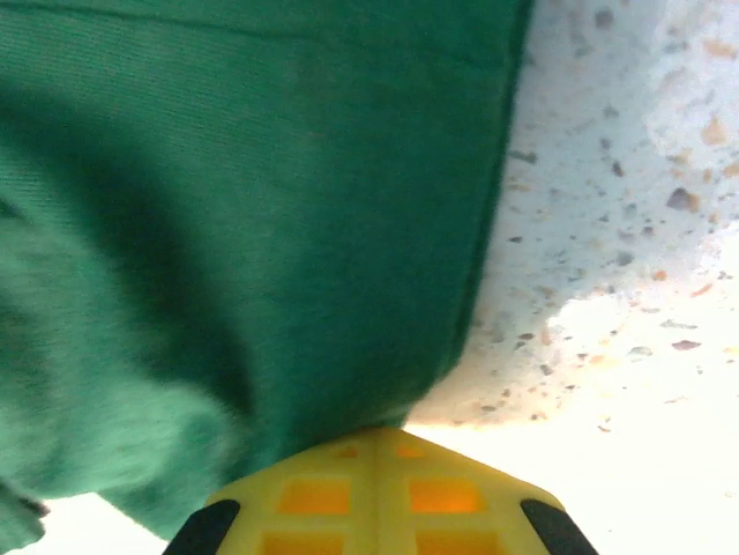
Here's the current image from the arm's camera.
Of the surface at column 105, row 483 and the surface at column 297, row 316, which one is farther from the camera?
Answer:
When the surface at column 297, row 316 and the surface at column 105, row 483 are compared by camera distance, the farther is the surface at column 105, row 483.
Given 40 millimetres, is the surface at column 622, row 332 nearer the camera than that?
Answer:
no
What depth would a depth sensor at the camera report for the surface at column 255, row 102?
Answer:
The estimated depth of the surface at column 255, row 102 from the camera is 64 millimetres.
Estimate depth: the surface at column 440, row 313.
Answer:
Relative to the camera, the surface at column 440, row 313 sits at a depth of 75 millimetres.
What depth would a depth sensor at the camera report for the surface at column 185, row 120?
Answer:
Seen from the camera, the surface at column 185, row 120 lies at a depth of 66 millimetres.
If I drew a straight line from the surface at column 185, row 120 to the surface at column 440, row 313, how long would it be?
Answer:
Straight-line distance, the surface at column 185, row 120 to the surface at column 440, row 313: 50 millimetres.
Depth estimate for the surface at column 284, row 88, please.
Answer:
Relative to the camera, the surface at column 284, row 88 sits at a depth of 62 millimetres.
